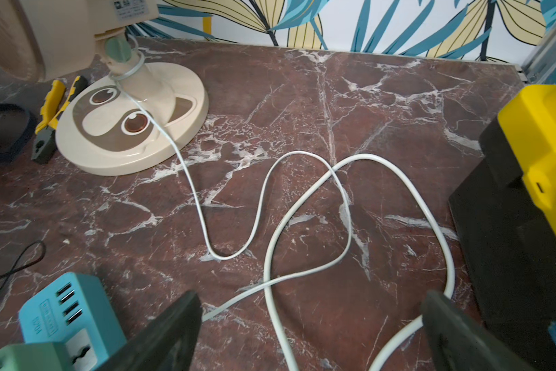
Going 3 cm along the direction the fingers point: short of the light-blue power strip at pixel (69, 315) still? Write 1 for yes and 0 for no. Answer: 1
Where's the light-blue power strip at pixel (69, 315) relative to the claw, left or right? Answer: Left
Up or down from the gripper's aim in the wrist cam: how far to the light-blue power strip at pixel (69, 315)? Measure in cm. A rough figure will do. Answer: Down by 12 cm
